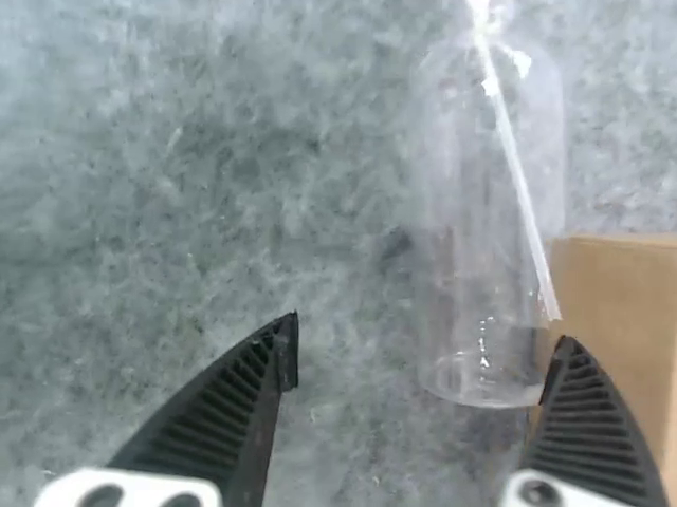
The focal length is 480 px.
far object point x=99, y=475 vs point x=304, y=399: point x=304, y=399
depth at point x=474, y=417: 6.6 inches
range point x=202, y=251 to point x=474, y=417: 4.3 inches
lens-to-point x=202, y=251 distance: 5.4 inches
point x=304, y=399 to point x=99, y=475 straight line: 3.1 inches
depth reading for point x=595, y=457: 3.2 inches
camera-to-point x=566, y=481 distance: 3.1 inches
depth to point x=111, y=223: 5.1 inches
